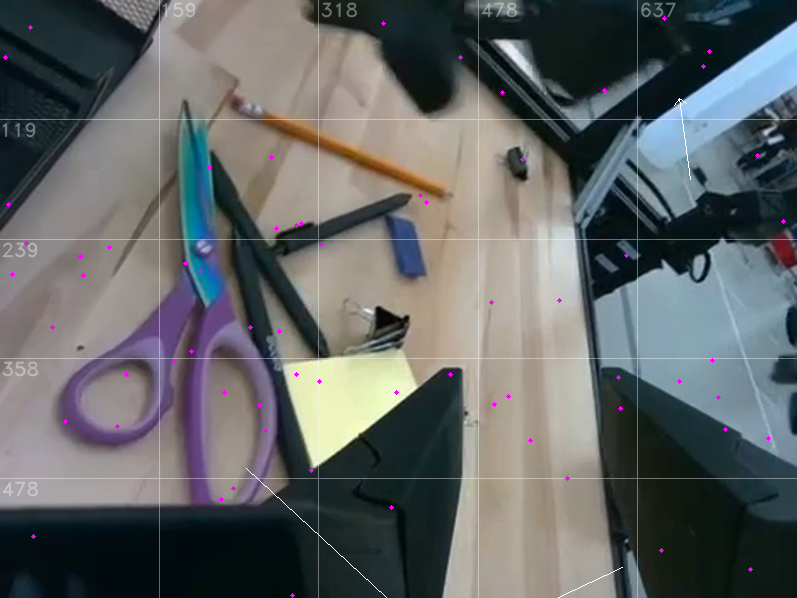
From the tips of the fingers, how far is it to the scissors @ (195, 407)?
Roughly 18.1 centimetres
